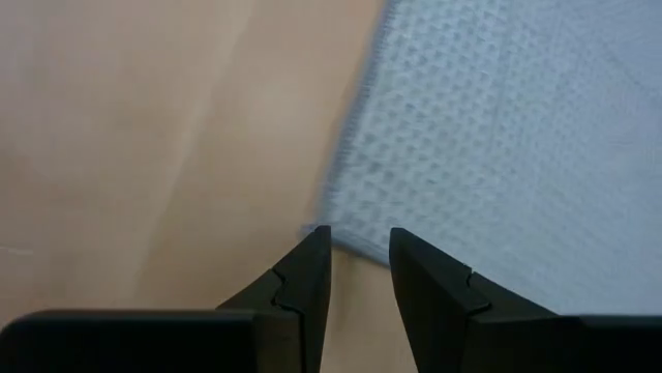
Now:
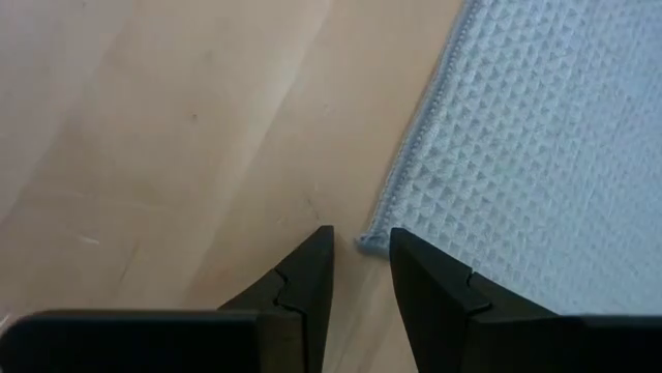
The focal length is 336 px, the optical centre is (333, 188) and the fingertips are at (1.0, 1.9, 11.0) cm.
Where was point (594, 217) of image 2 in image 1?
[541, 190]
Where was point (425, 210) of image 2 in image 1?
[368, 195]
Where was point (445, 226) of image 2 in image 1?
[391, 209]
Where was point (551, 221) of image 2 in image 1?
[502, 196]
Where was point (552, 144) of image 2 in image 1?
[492, 122]
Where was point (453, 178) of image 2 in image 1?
[393, 162]
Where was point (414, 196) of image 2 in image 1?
[355, 182]
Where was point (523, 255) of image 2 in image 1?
[478, 231]
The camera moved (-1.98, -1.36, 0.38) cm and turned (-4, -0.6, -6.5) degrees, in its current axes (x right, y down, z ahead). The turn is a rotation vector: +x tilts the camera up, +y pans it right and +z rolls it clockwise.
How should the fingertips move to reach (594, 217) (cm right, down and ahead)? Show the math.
Same point in image 1: (541, 190)
Lens distortion: small
Corrected for the turn = (541, 190) rotated by (4, 0.6, 6.5) degrees = (546, 190)
Disparity in x = 546 - 594 = -48 px
Pixels from centre = 546 - 333 = 213 px
Depth = (focal length × move right - pixels from centre × move ahead) / disparity = (336 × (-1.98) - 213 × 0.38) / (-48) = (-665.28 - 80.94) / (-48) = -746.22 / (-48) = 15.5 cm
Right of the camera ≈ 12.2 cm
Down from the camera ≈ 1.3 cm
From the fingertips = (right, down, depth) - fingertips = (12.2, 1.3, 15.5) - (1.0, 1.9, 11.0) = (11.2, -0.6, 4.5) cm
Between the fingers? no
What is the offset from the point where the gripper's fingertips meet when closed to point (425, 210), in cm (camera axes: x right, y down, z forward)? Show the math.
Same point in image 1: (368, 195)
Lens distortion: small
Corrected for the turn = (368, 195) rotated by (4, 0.6, 6.5) degrees = (372, 176)
Disparity in x = 372 - 425 = -53 px
Pixels from centre = 372 - 333 = 39 px
Depth = (focal length × move right - pixels from centre × move ahead) / disparity = (336 × (-1.98) - 39 × 0.38) / (-53) = (-665.28 - 14.82) / (-53) = -680.1 / (-53) = 12.8 cm
Right of the camera = (x - centre x) × depth / focal length = (425 - 333) × 12.8 / 336 = 3.5 cm
Down from the camera = (y - centre y) × depth / focal length = (210 - 188) × 12.8 / 336 = 0.8 cm
From the fingertips = (right, down, depth) - fingertips = (3.5, 0.8, 12.8) - (1.0, 1.9, 11.0) = (2.5, -1.1, 1.8) cm
Between the fingers? no
